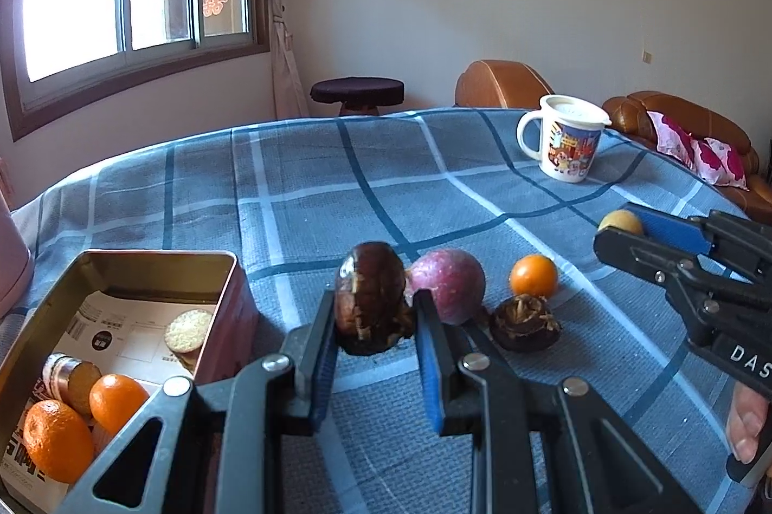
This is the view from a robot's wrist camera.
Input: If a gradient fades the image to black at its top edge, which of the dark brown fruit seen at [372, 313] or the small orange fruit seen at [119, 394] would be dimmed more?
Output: the dark brown fruit
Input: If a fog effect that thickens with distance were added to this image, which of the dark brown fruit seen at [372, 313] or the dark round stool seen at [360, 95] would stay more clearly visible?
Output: the dark brown fruit
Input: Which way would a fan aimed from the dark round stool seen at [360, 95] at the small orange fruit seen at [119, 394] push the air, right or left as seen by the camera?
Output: left
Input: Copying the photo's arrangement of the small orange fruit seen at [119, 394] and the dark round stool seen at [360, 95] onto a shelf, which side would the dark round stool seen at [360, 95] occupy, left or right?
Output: right
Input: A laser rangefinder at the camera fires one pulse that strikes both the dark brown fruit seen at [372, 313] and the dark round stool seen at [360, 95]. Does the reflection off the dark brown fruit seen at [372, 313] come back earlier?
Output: yes
